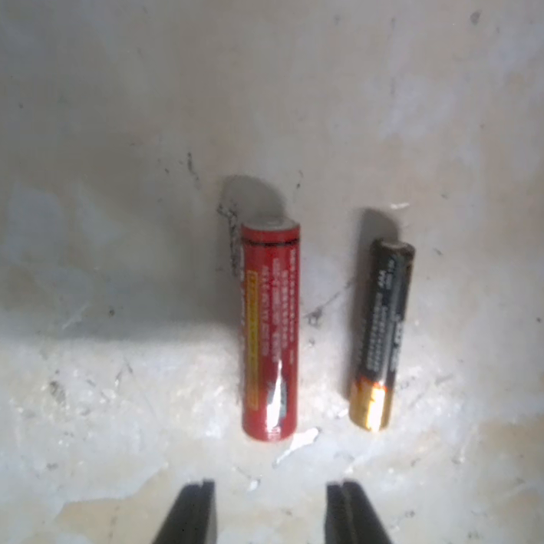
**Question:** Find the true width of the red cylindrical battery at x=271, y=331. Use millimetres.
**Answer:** 13

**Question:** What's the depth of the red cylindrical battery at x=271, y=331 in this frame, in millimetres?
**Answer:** 113

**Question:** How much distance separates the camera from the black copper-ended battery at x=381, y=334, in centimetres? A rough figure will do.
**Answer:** 12

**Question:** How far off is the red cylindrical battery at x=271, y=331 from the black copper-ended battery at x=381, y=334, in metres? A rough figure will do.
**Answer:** 0.03

